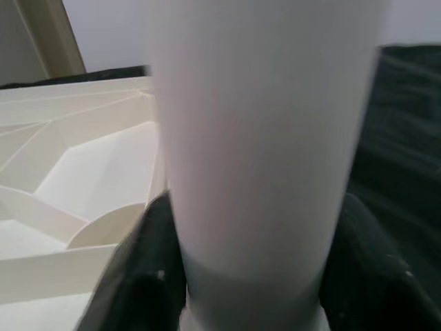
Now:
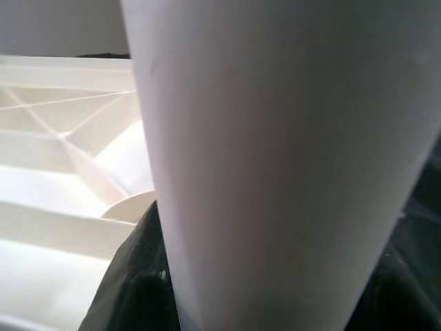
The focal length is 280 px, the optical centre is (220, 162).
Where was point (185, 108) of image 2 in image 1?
[175, 105]
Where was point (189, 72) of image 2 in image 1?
[174, 74]
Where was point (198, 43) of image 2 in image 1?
[179, 49]
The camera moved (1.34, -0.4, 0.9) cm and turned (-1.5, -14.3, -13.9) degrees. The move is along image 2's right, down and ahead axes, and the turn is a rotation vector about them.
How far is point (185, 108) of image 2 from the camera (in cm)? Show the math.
Match in image 1: (175, 105)
Lens distortion: small
Without the rotation = (175, 105) rotated by (1.5, 14.3, 13.9) degrees = (261, 97)
Shift in x = 261 - 185 = 76 px
Pixels from centre = 261 - 220 = 41 px
Depth = (focal length · move right - pixels from centre · move ahead) / shift = (280 · 1.34 - 41 · 0.9) / 76 = (375.2 - 36.9) / 76 = 338.3 / 76 = 4.5 cm
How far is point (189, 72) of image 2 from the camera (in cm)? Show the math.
Match in image 1: (174, 74)
Lens distortion: small
Without the rotation = (174, 74) rotated by (1.5, 14.3, 13.9) degrees = (267, 66)
Shift in x = 267 - 189 = 78 px
Pixels from centre = 267 - 220 = 47 px
Depth = (focal length · move right - pixels from centre · move ahead) / shift = (280 · 1.34 - 47 · 0.9) / 78 = (375.2 - 42.3) / 78 = 332.9 / 78 = 4.3 cm
